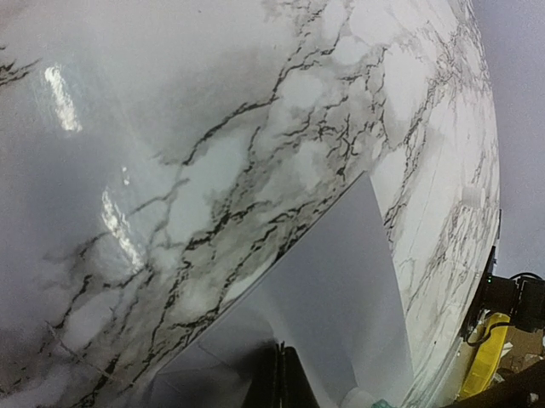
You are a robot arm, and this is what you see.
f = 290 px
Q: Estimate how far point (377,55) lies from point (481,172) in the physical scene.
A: about 272 mm
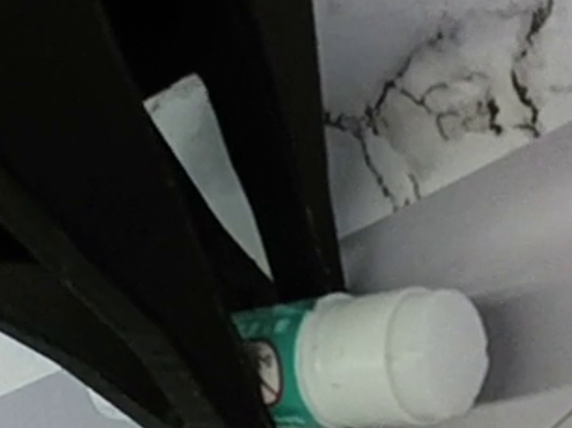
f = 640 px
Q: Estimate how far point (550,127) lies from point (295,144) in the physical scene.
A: about 48 mm
